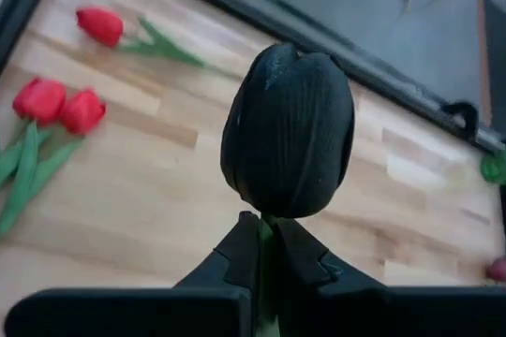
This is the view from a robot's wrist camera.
Width-wise, the dark tulip seen at x=286, y=143 comes in at 0.036 m.
The 3D distance between the dark tulip seen at x=286, y=143 and the green leaf seen at x=16, y=202 comes to 0.286 m.
